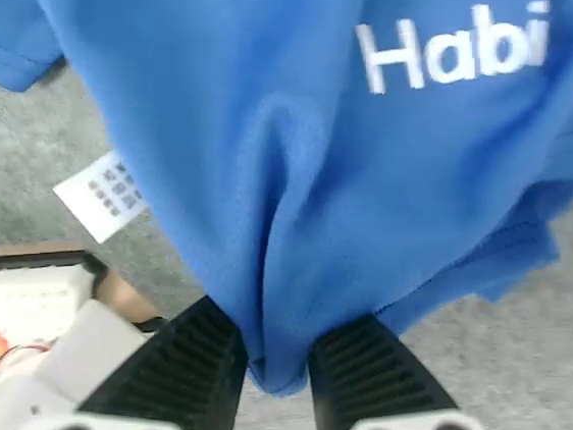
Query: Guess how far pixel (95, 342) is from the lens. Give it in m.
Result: 0.210 metres or so.
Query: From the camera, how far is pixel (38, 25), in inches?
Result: It's about 7.1 inches away.
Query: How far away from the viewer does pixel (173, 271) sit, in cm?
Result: About 23.8 centimetres from the camera.
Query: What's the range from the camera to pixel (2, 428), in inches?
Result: Approximately 6.0 inches.
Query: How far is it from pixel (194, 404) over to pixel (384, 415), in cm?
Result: Just about 3.4 centimetres.
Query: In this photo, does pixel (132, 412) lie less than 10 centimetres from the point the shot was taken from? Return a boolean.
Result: true
